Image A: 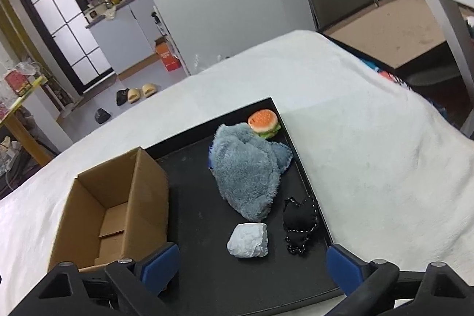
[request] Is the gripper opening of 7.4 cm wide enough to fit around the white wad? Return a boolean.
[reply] true
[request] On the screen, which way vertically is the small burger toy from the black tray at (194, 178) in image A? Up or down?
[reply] up
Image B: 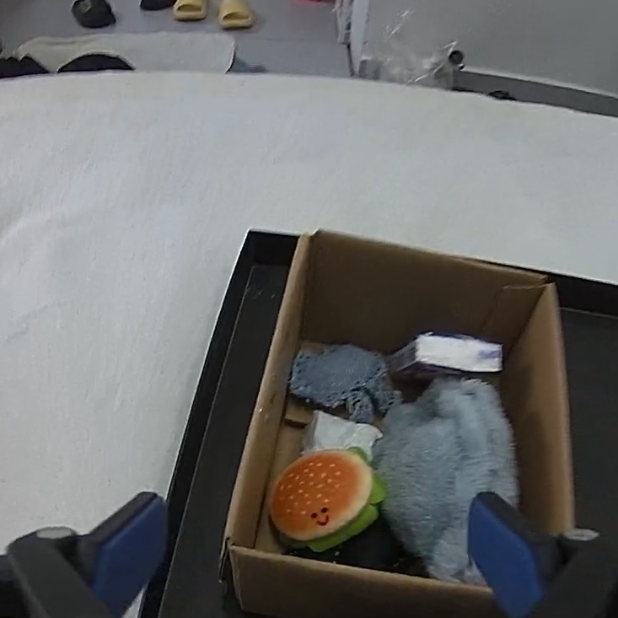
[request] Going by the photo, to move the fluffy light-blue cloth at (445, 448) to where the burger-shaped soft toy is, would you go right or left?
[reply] left
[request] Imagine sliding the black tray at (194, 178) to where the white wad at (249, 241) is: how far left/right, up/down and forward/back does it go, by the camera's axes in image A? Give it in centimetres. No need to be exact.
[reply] right: 9 cm / down: 7 cm / back: 14 cm
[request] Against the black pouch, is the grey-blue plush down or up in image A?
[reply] up
